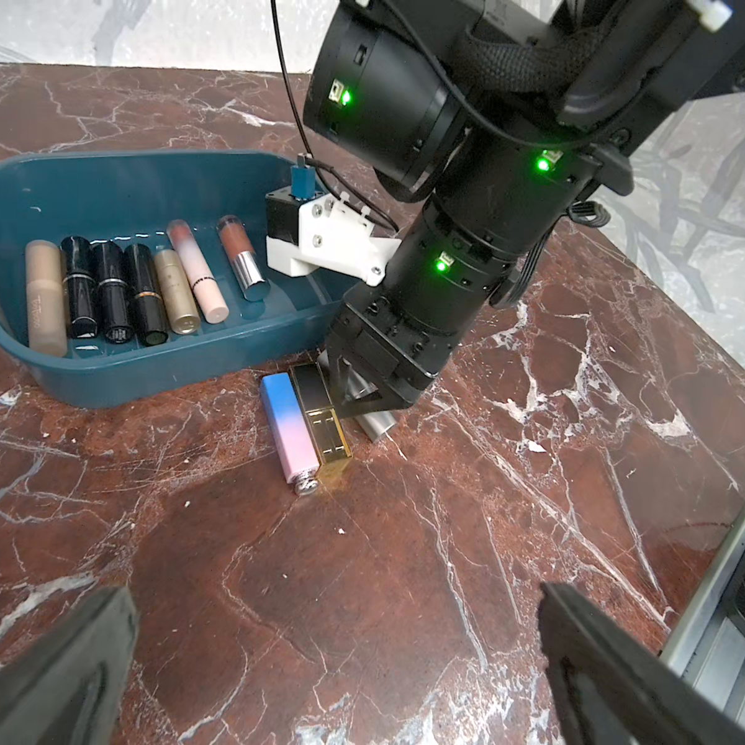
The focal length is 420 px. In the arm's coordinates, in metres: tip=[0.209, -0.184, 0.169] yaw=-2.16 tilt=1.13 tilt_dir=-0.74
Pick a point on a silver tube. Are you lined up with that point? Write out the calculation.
Silver tube: at (376, 424)
Spot straight below the gripper: (241, 661)
Error right in the picture ~ 0.077 m
Error up in the picture ~ 0.136 m
Picture right, in the arm's axes = (cos(yaw), sin(yaw)) = (cos(-2.16), sin(-2.16)) = (-0.556, -0.831)
Picture up, in the arm's axes = (-sin(yaw), cos(yaw)) = (0.831, -0.556)
Move = error right * picture right + error up * picture up = 0.077 * (-0.556, -0.831) + 0.136 * (0.831, -0.556) = (0.070, -0.140) m
Goal = tip + move = (0.209, -0.184) + (0.070, -0.140) = (0.279, -0.324) m
Distance to move = sqrt(0.070**2 + (-0.140)**2) = 0.157 m
Lined up (within 0.02 m)? 0.157 >= 0.02, so no
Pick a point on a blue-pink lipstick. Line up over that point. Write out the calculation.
Blue-pink lipstick: at (287, 426)
Spot straight below the gripper: (241, 661)
Error right in the picture ~ 0.013 m
Error up in the picture ~ 0.123 m
Picture right, in the arm's axes = (cos(yaw), sin(yaw)) = (cos(-2.16), sin(-2.16)) = (-0.556, -0.831)
Picture up, in the arm's axes = (-sin(yaw), cos(yaw)) = (0.831, -0.556)
Move = error right * picture right + error up * picture up = 0.013 * (-0.556, -0.831) + 0.123 * (0.831, -0.556) = (0.095, -0.079) m
Goal = tip + move = (0.209, -0.184) + (0.095, -0.079) = (0.304, -0.263) m
Distance to move = sqrt(0.095**2 + (-0.079)**2) = 0.124 m
Lined up before moving (within 0.02 m)? 0.124 >= 0.02, so no
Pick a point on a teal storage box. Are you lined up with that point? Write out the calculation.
Teal storage box: at (126, 380)
Spot straight below the gripper: (241, 661)
Error right in the picture ~ -0.086 m
Error up in the picture ~ 0.122 m
Picture right, in the arm's axes = (cos(yaw), sin(yaw)) = (cos(-2.16), sin(-2.16)) = (-0.556, -0.831)
Picture up, in the arm's axes = (-sin(yaw), cos(yaw)) = (0.831, -0.556)
Move = error right * picture right + error up * picture up = -0.086 * (-0.556, -0.831) + 0.122 * (0.831, -0.556) = (0.149, 0.004) m
Goal = tip + move = (0.209, -0.184) + (0.149, 0.004) = (0.358, -0.180) m
Distance to move = sqrt(0.149**2 + 0.004**2) = 0.149 m
Lined up (within 0.02 m)? 0.149 >= 0.02, so no
